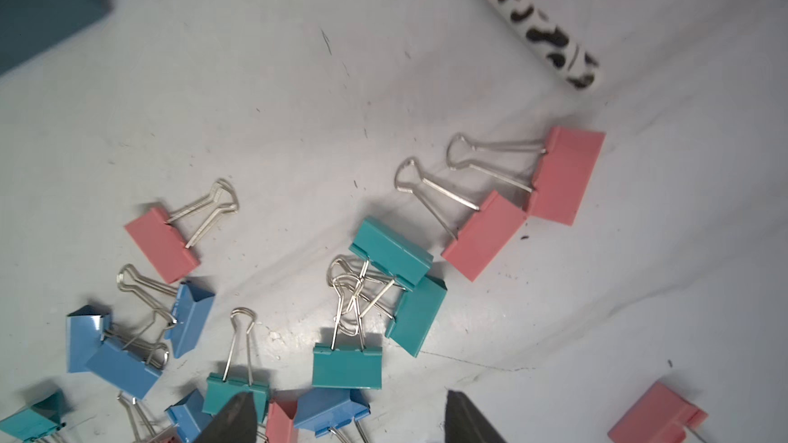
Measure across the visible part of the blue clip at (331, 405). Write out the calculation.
True size ≈ 5.5 cm
Edges: (294, 422), (361, 393)
Apparent size = sqrt((361 - 294)^2 + (422 - 393)^2) = 73 px
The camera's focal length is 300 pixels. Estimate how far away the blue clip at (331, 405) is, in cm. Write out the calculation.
Distance = focal length * true size / apparent size = 300 * 5.5 / 73 = 22.6 cm
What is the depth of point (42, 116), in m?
0.230
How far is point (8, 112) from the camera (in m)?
0.233
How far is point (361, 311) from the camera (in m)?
0.222
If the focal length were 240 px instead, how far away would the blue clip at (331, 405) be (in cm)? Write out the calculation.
Distance = focal length * true size / apparent size = 240 * 5.5 / 73 = 18.1 cm
